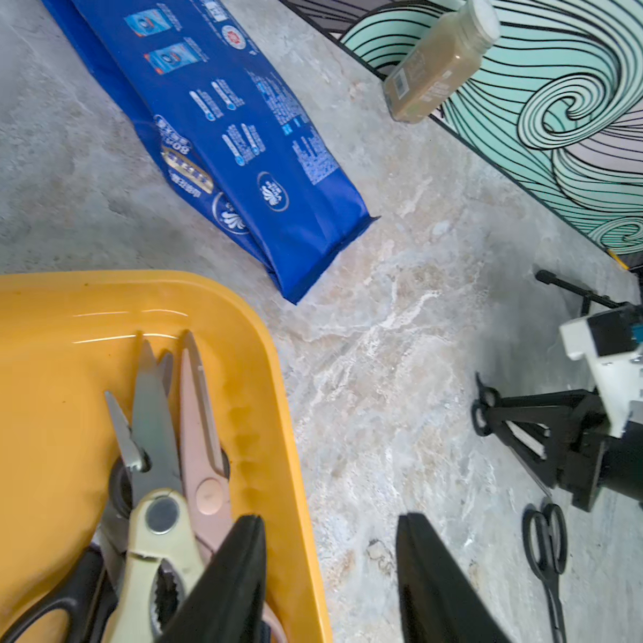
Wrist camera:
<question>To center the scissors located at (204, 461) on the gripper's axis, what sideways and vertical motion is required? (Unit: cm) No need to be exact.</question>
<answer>7 cm left; 6 cm down</answer>
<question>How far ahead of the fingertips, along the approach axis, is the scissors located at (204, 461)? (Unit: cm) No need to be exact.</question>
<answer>9 cm</answer>
